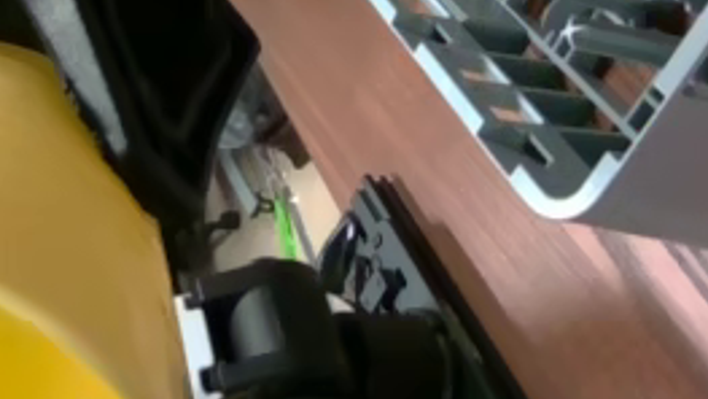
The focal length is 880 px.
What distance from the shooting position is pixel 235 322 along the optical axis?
0.443 metres

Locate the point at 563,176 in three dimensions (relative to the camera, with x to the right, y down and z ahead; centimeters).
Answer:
(8.3, -1.1, 37.8)

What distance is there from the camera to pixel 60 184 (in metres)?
0.096

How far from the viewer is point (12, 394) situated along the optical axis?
13.3cm

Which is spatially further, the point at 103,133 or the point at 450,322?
the point at 450,322

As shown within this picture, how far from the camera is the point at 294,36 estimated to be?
2.539 ft

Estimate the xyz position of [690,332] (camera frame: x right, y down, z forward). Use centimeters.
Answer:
(14.5, 5.7, 42.6)

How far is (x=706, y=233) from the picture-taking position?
377 millimetres

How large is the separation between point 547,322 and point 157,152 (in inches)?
15.96

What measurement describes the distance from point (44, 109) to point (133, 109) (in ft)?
0.043

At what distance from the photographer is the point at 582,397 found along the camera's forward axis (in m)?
0.474

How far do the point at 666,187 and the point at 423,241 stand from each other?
252mm

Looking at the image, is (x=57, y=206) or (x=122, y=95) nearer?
(x=57, y=206)

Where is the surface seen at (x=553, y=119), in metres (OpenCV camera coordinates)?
(0.090, -0.038, 0.430)

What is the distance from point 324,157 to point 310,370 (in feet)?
1.005

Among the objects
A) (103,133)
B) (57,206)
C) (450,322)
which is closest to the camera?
(57,206)

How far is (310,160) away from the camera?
0.731 m

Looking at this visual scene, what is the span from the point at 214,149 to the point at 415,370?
36.6 centimetres

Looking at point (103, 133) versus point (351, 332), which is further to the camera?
point (351, 332)

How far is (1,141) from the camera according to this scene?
0.096m

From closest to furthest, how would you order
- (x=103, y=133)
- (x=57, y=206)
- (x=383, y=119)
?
(x=57, y=206)
(x=103, y=133)
(x=383, y=119)

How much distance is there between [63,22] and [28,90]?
0.011m

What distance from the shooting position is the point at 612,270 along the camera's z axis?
1.527ft
